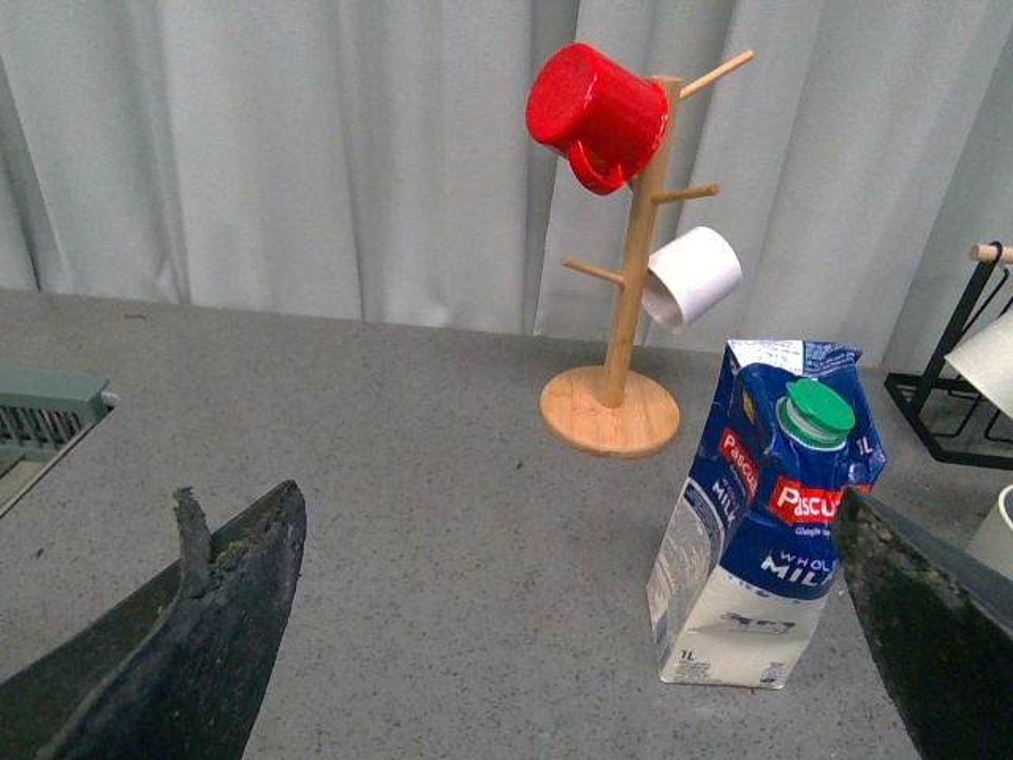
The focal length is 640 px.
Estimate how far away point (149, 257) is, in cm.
71.5
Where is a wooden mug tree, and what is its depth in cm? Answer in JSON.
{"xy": [607, 410], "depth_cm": 58.6}
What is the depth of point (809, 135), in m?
0.581
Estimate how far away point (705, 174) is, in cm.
58.8
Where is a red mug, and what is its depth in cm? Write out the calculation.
Pixel: (599, 114)
Endpoints: (536, 77), (651, 154)
Size in pixels = sqrt((651 - 536)^2 + (154 - 77)^2) = 138 px
Real size: about 9.3 cm
Depth = focal length * real size / size in pixels = 640 * 9.3 / 138 = 43.1 cm
